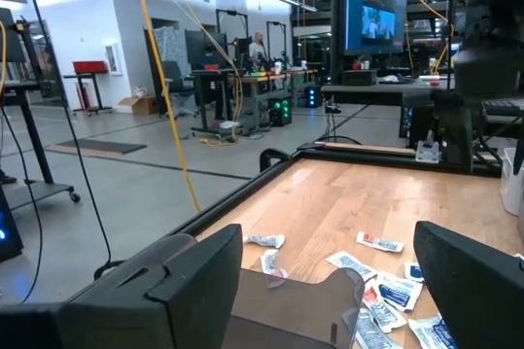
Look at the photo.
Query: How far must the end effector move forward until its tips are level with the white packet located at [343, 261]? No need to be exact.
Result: around 241 mm
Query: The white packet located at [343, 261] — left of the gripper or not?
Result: no
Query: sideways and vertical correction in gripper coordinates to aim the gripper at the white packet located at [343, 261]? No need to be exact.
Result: right 47 mm / down 178 mm
